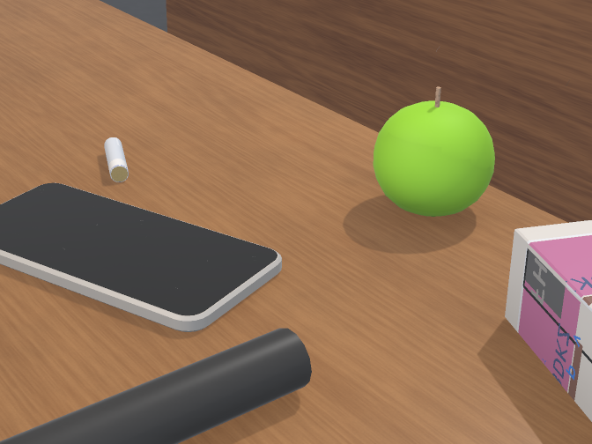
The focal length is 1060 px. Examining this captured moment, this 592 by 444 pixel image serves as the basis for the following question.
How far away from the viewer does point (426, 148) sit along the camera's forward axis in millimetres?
529

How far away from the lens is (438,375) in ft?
1.418

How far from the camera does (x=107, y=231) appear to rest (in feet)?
1.730

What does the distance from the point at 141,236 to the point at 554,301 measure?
20.6cm

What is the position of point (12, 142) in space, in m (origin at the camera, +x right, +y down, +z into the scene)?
(-0.175, -0.049, 0.652)

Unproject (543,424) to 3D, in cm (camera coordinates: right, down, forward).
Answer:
(9.4, 7.7, 40.4)

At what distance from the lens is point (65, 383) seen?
0.425m

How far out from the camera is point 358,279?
0.502m

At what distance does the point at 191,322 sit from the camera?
1.497 ft

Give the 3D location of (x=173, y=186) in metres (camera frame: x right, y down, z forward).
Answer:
(-0.069, -0.020, 0.596)

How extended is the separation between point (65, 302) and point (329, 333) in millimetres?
122

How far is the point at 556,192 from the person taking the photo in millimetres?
1021

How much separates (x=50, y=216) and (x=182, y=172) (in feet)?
0.318

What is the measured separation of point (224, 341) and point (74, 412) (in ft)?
0.323

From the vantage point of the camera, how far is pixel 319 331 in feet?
1.513

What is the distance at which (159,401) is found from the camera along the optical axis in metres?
0.375
